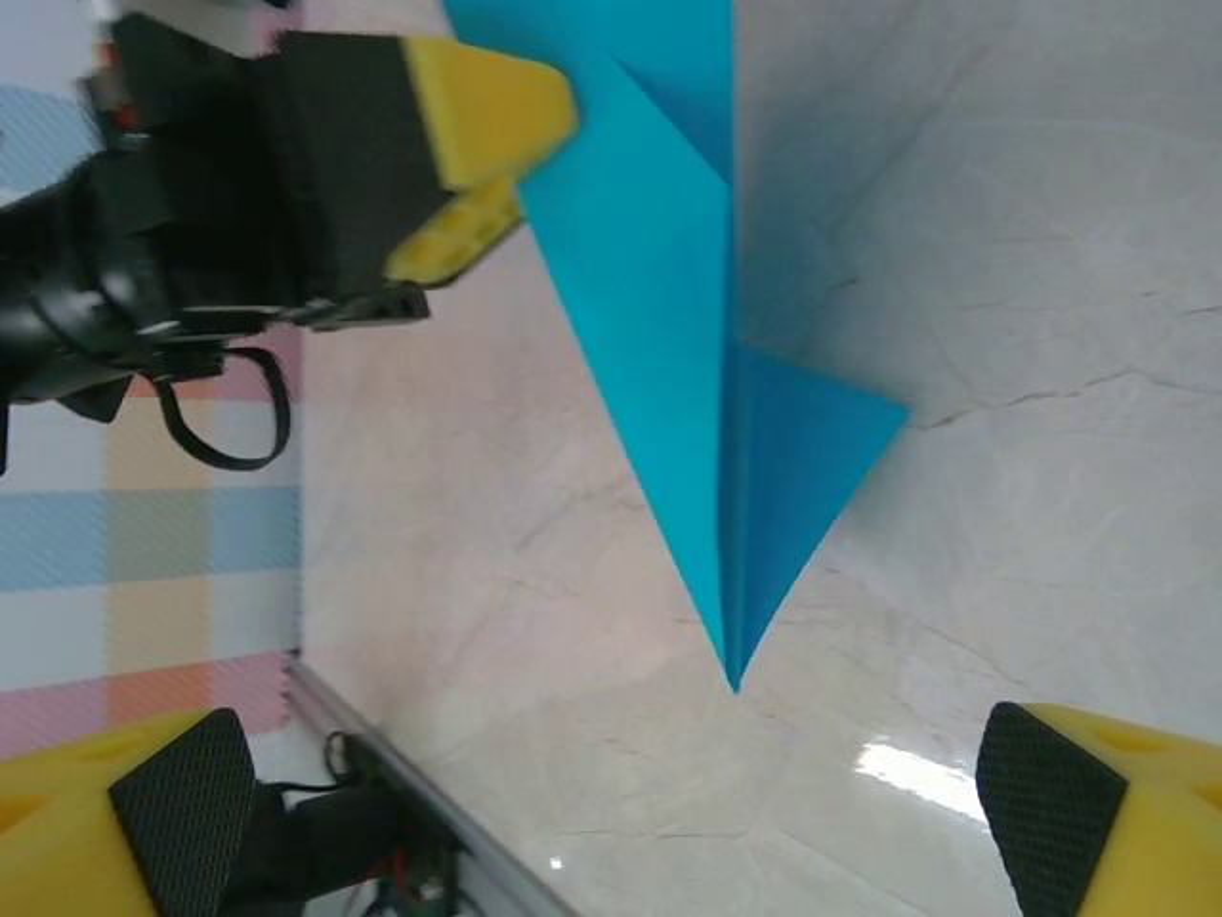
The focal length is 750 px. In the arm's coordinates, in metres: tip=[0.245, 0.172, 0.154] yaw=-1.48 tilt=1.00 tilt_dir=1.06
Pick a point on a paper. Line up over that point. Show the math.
Paper: pixel (634, 172)
Spot straight below the gripper: (1085, 614)
Offset right in the picture ≈ -0.060 m
Offset up in the picture ≈ 0.106 m
Picture right, in the arm's axes = (cos(yaw), sin(yaw)) = (cos(-1.48), sin(-1.48)) = (0.091, -0.996)
Picture up, in the arm's axes = (-sin(yaw), cos(yaw)) = (0.996, 0.091)
Move = offset right × picture right + offset up × picture up = -0.060 × (0.091, -0.996) + 0.106 × (0.996, 0.091) = (0.100, 0.069) m
New position = tip + move = (0.245, 0.172) + (0.100, 0.069) = (0.345, 0.241) m
Distance to move = √(0.100² + 0.069²) = 0.121 m
Lined up already (within 0.02 m)? 0.121 ≥ 0.02, so no
